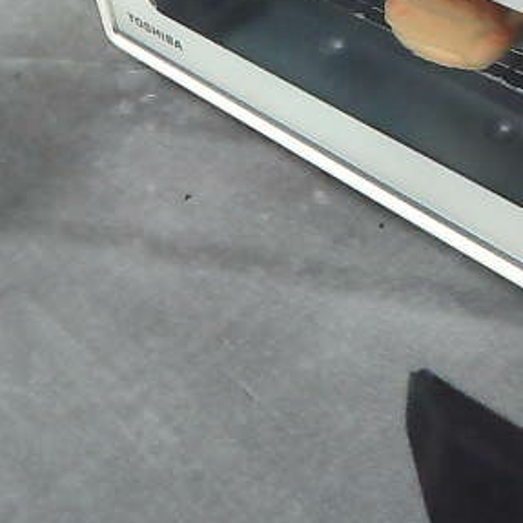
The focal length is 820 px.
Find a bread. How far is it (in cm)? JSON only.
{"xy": [445, 24], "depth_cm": 30.7}
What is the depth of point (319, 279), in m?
0.386
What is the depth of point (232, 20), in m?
0.472
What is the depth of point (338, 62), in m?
0.440
